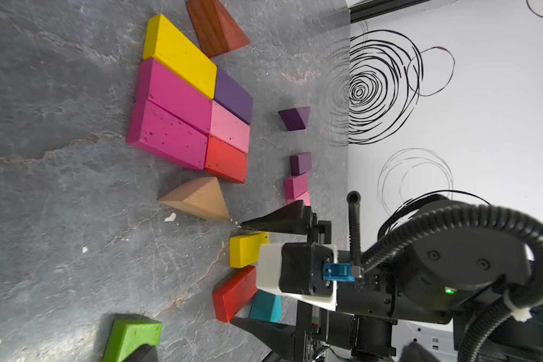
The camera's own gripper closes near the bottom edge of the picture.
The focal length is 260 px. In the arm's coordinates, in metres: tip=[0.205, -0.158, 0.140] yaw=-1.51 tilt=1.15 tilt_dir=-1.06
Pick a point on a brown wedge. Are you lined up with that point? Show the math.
Brown wedge: at (216, 23)
Going straight down, the gripper lands at: (80, 293)
Offset right in the image ≈ 0.099 m
Offset up in the image ≈ 0.188 m
Image right, in the arm's axes = (cos(yaw), sin(yaw)) = (cos(-1.51), sin(-1.51)) = (0.061, -0.998)
Image up, in the arm's axes = (-sin(yaw), cos(yaw)) = (0.998, 0.061)
Move = offset right × image right + offset up × image up = 0.099 × (0.061, -0.998) + 0.188 × (0.998, 0.061) = (0.194, -0.087) m
Goal = tip + move = (0.205, -0.158) + (0.194, -0.087) = (0.399, -0.245) m
Distance to move = √(0.194² + (-0.087)²) = 0.213 m
Lined up (within 0.02 m)? 0.213 ≥ 0.02, so no
